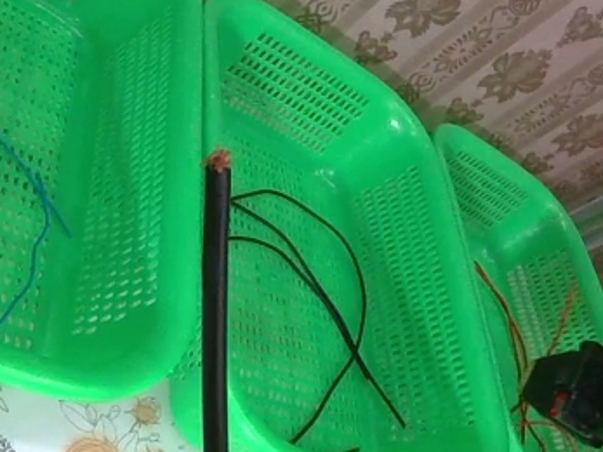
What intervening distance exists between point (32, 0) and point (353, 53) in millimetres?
303

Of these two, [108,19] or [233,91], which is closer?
[108,19]

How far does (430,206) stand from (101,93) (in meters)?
0.295

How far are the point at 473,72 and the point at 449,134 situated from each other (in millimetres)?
67

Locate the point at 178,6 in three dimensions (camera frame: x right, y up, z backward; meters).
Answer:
(-0.087, 0.154, -0.481)

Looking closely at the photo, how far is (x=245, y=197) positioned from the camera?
0.572 m

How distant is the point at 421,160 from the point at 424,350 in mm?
180

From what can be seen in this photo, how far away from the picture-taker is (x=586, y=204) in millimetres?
918

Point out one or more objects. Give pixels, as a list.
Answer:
- black cable (214,338)
- blue-green cable (42,193)

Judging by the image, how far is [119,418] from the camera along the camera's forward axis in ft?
1.269

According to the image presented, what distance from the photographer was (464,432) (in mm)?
499

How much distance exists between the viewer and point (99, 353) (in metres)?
0.335

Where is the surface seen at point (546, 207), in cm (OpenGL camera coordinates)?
(27.3, 1.8, -81.1)

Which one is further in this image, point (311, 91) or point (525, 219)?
point (525, 219)

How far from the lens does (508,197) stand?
805 millimetres

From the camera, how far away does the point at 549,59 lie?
712 mm

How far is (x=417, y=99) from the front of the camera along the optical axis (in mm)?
733

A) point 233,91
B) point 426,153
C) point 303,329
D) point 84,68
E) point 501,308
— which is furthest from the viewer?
point 501,308
